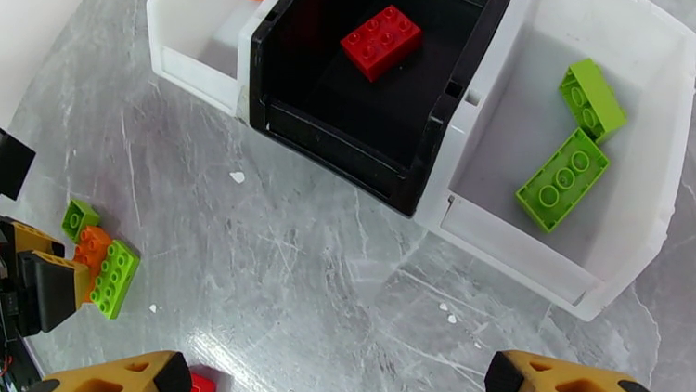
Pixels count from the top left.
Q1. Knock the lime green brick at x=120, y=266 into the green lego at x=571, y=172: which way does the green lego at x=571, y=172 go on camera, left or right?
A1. right

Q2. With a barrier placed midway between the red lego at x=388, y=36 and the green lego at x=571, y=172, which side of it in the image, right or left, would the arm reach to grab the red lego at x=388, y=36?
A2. left

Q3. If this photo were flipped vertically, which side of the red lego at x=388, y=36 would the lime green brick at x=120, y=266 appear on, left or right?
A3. left

